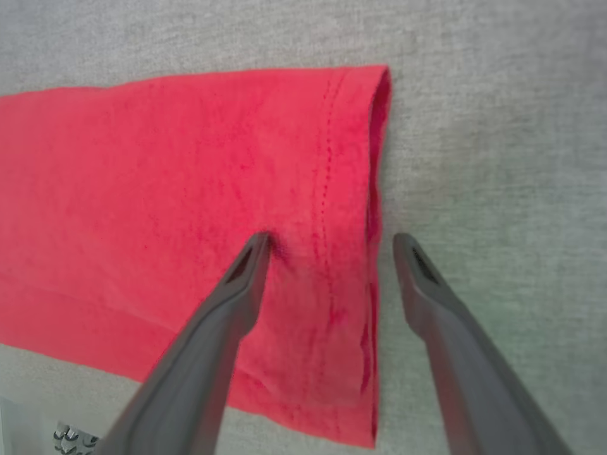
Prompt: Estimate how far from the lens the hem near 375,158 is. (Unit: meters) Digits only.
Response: 0.102

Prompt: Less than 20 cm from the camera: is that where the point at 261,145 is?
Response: Yes.

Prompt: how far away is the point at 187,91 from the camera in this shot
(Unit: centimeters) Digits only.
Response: 12.7

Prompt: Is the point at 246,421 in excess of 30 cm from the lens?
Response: No.

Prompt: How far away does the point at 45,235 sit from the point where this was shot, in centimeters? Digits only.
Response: 16.8

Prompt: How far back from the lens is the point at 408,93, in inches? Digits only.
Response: 3.9

